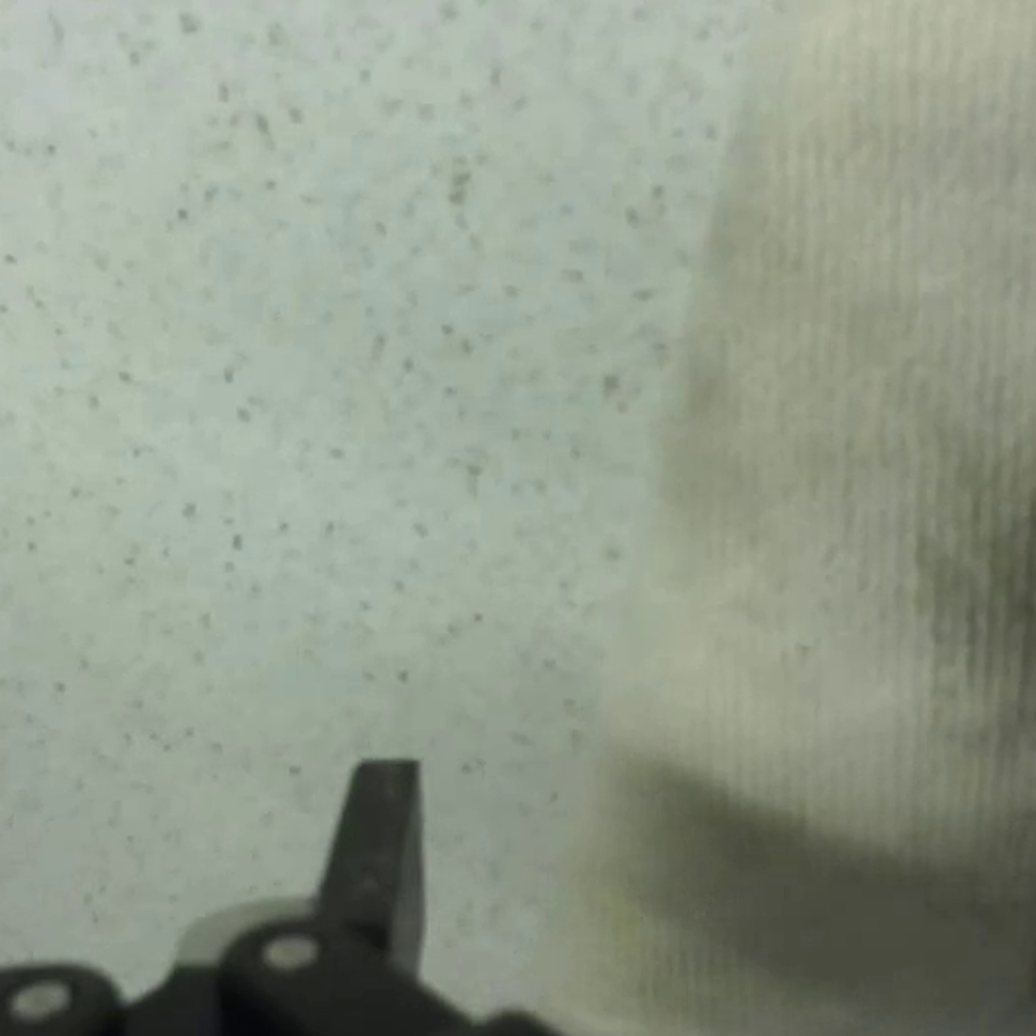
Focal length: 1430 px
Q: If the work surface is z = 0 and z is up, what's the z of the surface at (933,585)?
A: roughly 1.7 cm
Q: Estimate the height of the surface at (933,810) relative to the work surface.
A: roughly 1.7 cm
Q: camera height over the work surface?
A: roughly 17.9 cm
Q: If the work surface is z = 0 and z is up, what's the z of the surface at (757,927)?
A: roughly 1.7 cm
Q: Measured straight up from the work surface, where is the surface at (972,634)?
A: roughly 1.6 cm
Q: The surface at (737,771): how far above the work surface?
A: roughly 1.9 cm
